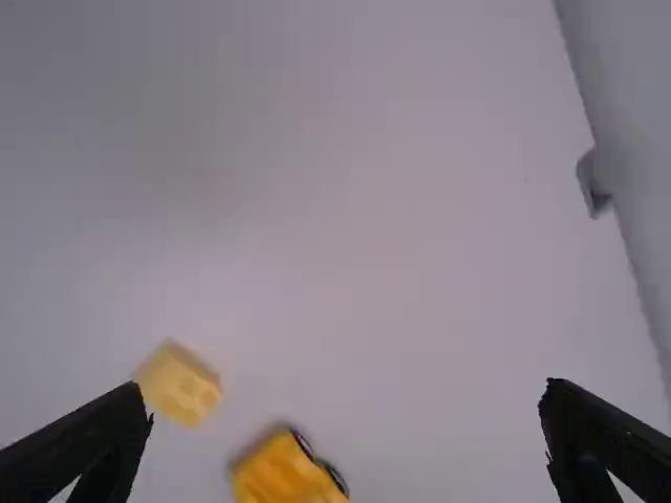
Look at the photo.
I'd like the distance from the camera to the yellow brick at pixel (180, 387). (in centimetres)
25.4 centimetres.
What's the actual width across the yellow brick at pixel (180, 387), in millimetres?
Probably around 54 millimetres.
